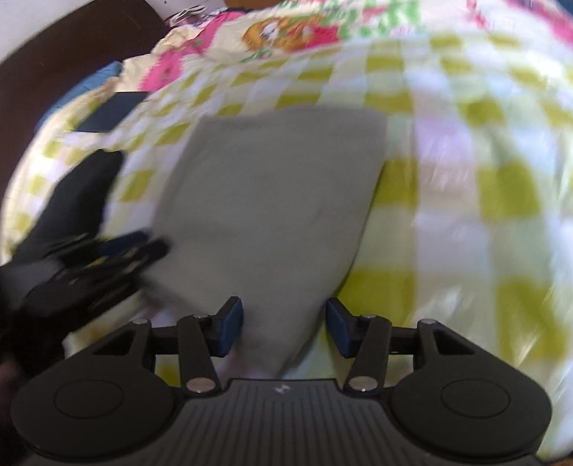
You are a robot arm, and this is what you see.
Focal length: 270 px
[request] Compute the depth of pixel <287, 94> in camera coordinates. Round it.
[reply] 0.33 m.
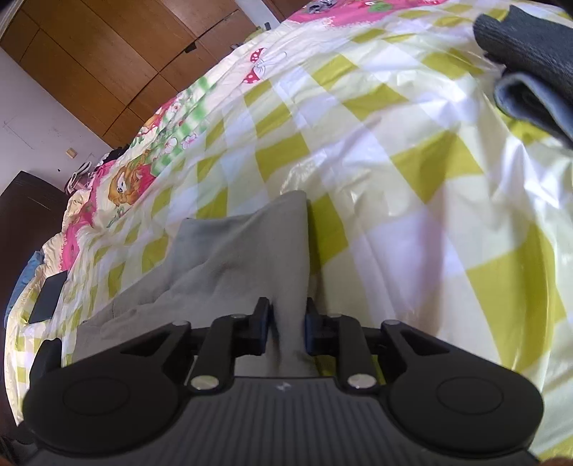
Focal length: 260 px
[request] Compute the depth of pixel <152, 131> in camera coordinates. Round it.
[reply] 0.92 m.
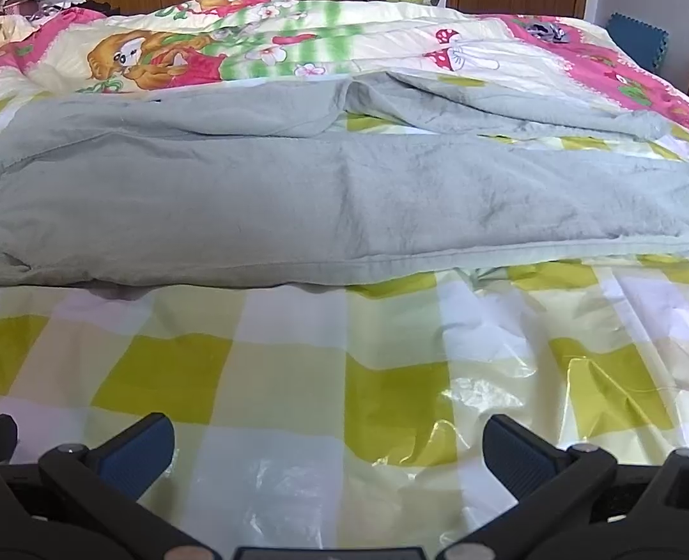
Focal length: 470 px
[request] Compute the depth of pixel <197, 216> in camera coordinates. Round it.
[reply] 0.29 m.
